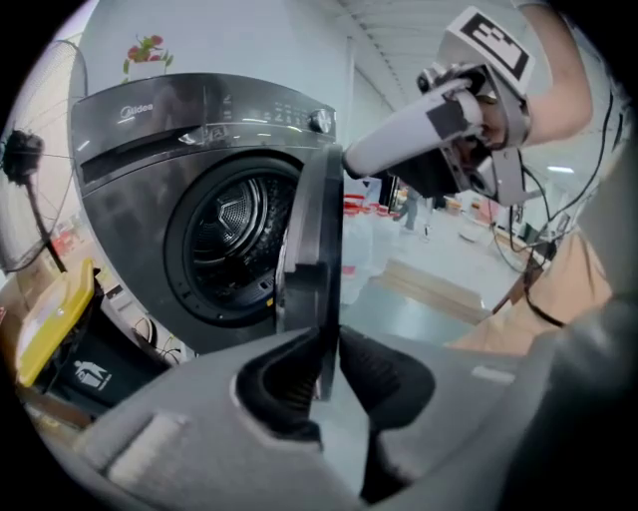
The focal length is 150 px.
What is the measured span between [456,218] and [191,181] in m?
4.59

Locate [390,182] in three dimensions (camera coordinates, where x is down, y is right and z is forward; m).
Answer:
(-1.166, 1.083, 2.186)

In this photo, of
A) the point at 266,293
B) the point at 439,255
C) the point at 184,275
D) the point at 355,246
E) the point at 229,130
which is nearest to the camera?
the point at 229,130

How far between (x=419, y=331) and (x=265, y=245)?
95.6 cm

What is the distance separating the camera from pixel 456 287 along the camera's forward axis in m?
1.13

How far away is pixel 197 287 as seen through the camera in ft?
0.86

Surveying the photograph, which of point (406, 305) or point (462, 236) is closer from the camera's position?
point (406, 305)

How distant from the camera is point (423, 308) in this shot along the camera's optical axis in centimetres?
77.9

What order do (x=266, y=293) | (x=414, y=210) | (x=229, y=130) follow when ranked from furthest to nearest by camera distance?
(x=414, y=210) > (x=266, y=293) > (x=229, y=130)

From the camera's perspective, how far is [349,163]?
96 mm

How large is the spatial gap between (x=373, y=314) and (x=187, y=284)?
31.30 inches

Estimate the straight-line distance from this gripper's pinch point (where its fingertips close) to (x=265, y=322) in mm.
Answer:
447

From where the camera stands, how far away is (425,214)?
2151 mm

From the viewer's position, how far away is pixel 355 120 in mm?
1749

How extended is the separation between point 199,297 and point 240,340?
21.6cm

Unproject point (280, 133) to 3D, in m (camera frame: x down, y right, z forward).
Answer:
(-0.248, -0.088, 0.253)

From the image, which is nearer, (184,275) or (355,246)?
(184,275)

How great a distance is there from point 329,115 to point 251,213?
0.59 m

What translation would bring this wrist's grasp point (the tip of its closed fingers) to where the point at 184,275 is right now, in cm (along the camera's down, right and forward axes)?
(-1.1, -27.5, 11.7)

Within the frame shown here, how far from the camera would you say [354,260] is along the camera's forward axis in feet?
2.16

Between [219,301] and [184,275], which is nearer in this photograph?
[184,275]

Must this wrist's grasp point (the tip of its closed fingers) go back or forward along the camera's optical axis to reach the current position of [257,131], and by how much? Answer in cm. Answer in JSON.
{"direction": "forward", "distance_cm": 10.6}

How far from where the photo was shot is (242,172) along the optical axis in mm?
240

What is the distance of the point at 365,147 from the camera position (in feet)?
0.28

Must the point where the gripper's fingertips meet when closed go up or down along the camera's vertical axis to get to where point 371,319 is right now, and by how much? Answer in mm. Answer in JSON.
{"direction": "down", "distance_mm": 292}

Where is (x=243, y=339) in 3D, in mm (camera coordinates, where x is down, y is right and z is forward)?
(274, -254, 407)

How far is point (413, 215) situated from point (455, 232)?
126.7 centimetres
